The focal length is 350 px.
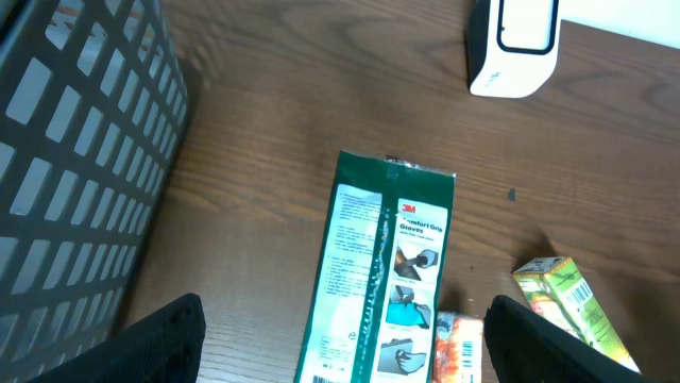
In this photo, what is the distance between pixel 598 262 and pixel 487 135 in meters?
0.21

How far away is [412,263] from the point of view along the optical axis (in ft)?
1.22

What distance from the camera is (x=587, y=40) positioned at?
1.604ft

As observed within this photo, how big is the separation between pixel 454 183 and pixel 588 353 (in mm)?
362

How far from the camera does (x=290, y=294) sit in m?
0.36

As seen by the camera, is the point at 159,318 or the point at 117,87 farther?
the point at 117,87

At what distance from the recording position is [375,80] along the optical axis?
426mm

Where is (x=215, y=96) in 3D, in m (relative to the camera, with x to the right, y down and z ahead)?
(-0.145, -0.109, 0.392)

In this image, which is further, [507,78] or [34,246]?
[507,78]

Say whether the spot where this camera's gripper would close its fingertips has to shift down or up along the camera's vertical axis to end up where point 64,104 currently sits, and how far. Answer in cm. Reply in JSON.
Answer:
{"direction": "up", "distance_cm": 7.4}

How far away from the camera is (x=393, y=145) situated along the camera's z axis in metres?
0.41

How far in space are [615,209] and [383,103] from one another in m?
0.33

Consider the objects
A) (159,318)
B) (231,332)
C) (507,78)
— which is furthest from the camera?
(507,78)

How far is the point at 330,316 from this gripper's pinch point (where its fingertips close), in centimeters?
27.0

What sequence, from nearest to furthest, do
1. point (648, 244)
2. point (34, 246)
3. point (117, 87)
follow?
point (34, 246)
point (117, 87)
point (648, 244)

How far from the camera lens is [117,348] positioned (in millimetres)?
63

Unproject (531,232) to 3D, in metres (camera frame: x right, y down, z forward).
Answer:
(0.229, 0.049, 0.416)

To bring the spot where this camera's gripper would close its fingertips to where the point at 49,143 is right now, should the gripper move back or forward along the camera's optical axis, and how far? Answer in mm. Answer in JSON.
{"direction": "forward", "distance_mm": 61}

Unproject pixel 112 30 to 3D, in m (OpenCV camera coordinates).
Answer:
(-0.123, -0.086, 0.182)

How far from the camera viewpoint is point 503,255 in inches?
15.91

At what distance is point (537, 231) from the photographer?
417 millimetres

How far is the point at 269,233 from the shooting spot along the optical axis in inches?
14.56

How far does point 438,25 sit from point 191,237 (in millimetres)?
404

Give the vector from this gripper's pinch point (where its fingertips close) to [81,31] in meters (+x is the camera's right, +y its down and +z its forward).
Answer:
(-0.120, -0.108, 0.064)

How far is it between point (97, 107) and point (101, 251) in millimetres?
106

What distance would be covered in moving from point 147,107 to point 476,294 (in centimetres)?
37.0

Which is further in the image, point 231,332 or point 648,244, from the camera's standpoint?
point 648,244
